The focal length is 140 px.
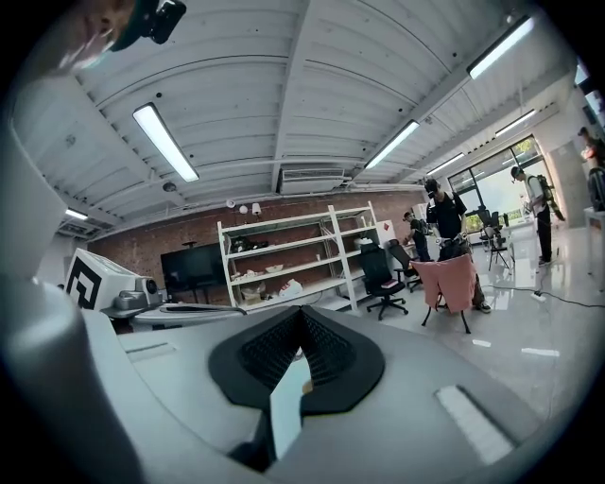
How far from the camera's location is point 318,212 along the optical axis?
10.517 feet

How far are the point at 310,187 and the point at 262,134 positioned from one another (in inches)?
57.97

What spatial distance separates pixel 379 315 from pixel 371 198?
3064mm

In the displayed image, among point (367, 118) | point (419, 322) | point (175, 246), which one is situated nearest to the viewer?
point (419, 322)

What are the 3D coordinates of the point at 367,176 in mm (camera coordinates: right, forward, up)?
(1744, 3553, 1753)

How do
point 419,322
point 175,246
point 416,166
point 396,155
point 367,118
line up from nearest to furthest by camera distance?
1. point 419,322
2. point 367,118
3. point 175,246
4. point 396,155
5. point 416,166

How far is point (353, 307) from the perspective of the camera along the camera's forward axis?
2.307 metres

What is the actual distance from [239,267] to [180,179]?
6.284 ft

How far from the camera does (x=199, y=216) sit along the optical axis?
253.5cm

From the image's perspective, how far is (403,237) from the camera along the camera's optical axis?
3.734 m

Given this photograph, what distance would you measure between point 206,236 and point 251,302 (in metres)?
1.579

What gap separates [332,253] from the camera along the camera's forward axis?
2.997 metres

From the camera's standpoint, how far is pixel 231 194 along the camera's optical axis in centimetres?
291.9

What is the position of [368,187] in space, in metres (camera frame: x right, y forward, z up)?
(1.652, 3.367, 1.345)

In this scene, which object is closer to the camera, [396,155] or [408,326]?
[408,326]

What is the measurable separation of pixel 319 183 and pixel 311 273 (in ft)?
6.016

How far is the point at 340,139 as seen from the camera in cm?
201.6

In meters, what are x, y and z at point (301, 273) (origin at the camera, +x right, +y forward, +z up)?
(-0.055, 2.788, -0.671)

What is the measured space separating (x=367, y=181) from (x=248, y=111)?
3639 millimetres

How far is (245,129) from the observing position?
1.458 metres

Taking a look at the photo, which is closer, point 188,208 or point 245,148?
point 245,148

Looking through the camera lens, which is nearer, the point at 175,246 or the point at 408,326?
the point at 408,326

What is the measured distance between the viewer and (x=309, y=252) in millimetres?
2924
